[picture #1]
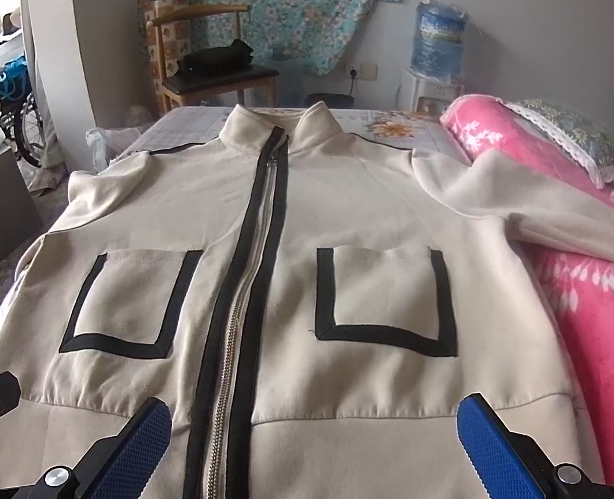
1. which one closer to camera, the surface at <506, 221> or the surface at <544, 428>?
From the camera's viewpoint, the closer of the surface at <506, 221> and the surface at <544, 428> is the surface at <544, 428>.
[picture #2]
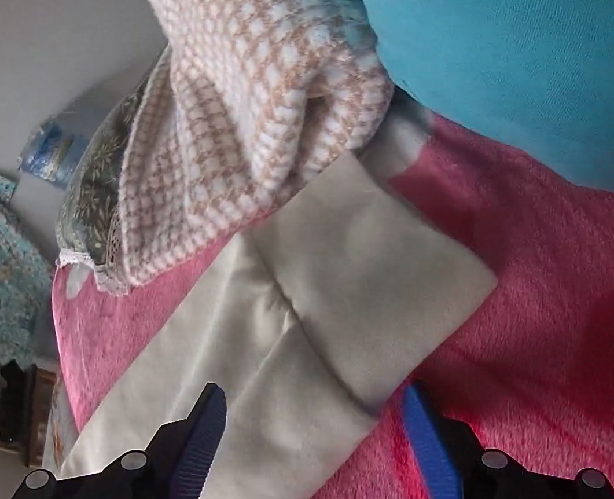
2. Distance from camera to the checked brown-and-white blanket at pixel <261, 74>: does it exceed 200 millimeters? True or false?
false
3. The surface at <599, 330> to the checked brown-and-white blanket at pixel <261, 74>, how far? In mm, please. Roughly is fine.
As the crow flies, the surface at <599, 330> to the checked brown-and-white blanket at pixel <261, 74> is 157 millimeters.
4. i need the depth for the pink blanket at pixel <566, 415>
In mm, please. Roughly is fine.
The estimated depth of the pink blanket at pixel <566, 415> from the camera is 74 millimeters.
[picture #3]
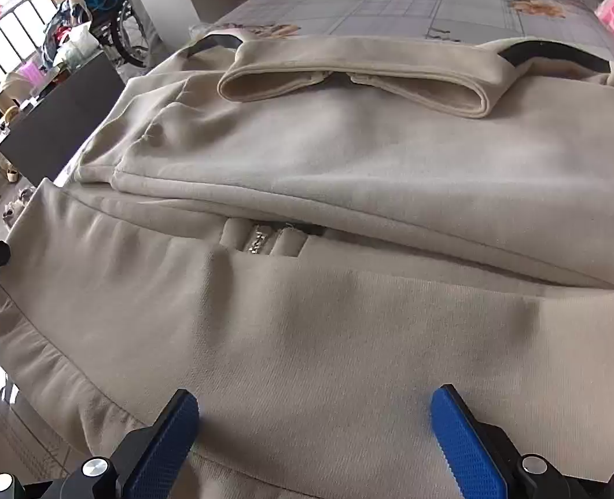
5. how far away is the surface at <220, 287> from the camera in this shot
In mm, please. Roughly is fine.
The camera sees the surface at <220, 287> at a depth of 146 millimeters.
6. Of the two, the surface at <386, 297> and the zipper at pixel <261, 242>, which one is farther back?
For the surface at <386, 297> versus the zipper at pixel <261, 242>, the deeper object is the zipper at pixel <261, 242>.
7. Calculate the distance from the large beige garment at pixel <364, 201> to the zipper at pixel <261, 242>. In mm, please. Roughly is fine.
A straight line from the large beige garment at pixel <364, 201> to the zipper at pixel <261, 242> would be 50 millimeters long.
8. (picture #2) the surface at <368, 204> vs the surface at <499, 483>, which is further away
When the surface at <368, 204> and the surface at <499, 483> are compared by camera distance, the farther is the surface at <368, 204>.
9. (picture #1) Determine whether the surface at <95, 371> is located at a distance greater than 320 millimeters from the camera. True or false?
false
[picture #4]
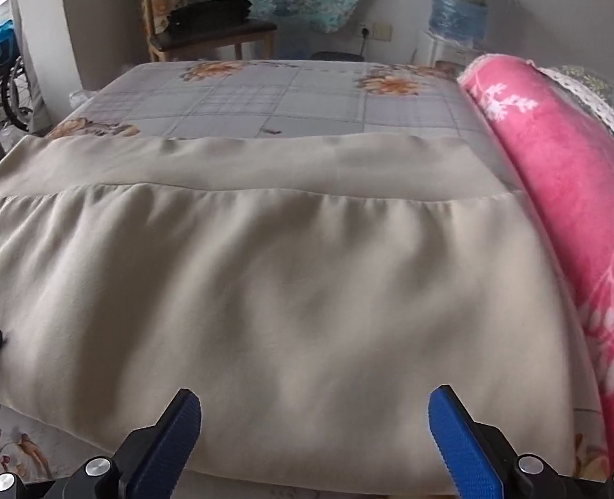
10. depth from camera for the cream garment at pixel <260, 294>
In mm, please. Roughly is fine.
The camera's distance to the cream garment at pixel <260, 294> comes out to 160 millimeters.
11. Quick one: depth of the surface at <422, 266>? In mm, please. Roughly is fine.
The surface at <422, 266> appears at a camera distance of 175 millimeters.
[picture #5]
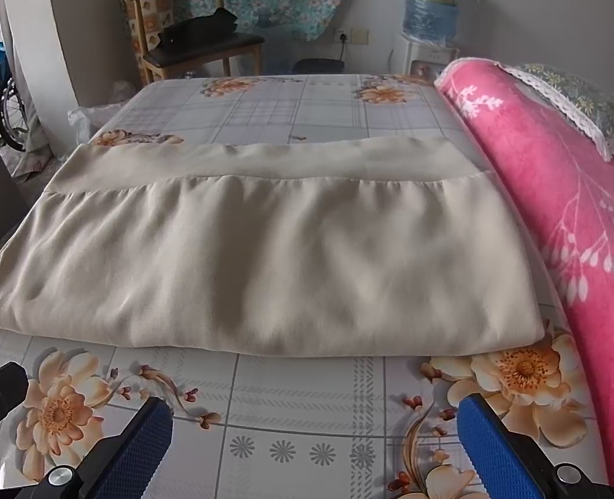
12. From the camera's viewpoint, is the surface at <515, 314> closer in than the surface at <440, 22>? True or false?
true
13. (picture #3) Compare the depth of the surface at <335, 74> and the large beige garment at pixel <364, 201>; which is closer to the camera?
Of the surface at <335, 74> and the large beige garment at pixel <364, 201>, the one in front from the camera's view is the large beige garment at pixel <364, 201>.
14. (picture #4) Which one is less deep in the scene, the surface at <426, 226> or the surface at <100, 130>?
Looking at the surface at <426, 226> and the surface at <100, 130>, the camera sits closer to the surface at <426, 226>.
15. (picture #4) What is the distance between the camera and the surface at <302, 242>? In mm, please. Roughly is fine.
In camera coordinates, the surface at <302, 242> has a depth of 180 millimeters.
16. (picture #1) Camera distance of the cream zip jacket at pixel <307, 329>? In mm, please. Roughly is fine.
Looking through the camera, the cream zip jacket at pixel <307, 329> is about 239 millimeters away.
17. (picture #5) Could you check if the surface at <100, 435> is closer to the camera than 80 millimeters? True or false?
false
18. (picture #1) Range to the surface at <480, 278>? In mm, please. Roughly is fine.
The surface at <480, 278> lies at roughly 267 millimeters from the camera.
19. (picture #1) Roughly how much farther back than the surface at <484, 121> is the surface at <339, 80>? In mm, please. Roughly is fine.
The depth of the surface at <339, 80> exceeds that of the surface at <484, 121> by 1112 millimeters.
